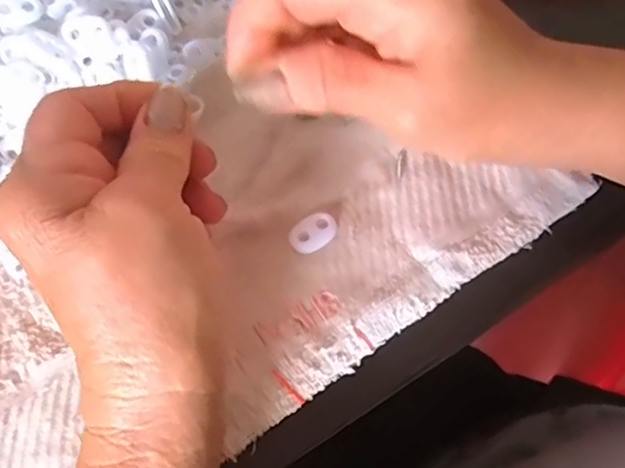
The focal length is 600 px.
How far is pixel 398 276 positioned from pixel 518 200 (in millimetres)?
69

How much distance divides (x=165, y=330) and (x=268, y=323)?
80 mm

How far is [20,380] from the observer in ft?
0.823

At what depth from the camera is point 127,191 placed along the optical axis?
181mm

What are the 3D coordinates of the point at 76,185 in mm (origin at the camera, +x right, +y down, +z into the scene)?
(-74, -15, 187)

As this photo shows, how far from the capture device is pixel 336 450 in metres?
0.397

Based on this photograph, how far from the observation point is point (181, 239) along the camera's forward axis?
0.186 meters

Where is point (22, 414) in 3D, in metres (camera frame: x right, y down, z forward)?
(-0.120, 0.074, 0.248)

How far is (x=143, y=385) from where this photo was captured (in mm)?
181

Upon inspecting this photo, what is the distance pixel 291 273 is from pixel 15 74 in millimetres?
155

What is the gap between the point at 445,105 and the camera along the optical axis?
0.630 feet

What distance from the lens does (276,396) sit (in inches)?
9.61

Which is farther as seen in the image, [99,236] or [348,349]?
[348,349]

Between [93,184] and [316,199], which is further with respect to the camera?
[316,199]

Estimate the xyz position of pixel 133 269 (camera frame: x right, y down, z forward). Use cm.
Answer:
(-5.3, 1.0, 17.8)

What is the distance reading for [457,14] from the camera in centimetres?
17.7

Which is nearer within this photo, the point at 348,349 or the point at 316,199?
the point at 348,349

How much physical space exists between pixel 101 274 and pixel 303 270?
105 mm

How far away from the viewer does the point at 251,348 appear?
0.824ft

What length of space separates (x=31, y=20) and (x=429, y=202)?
0.207 metres

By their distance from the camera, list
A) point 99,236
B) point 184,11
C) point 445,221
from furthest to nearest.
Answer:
point 184,11 → point 445,221 → point 99,236

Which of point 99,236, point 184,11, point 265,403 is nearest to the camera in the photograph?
point 99,236

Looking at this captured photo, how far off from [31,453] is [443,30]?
8.72 inches
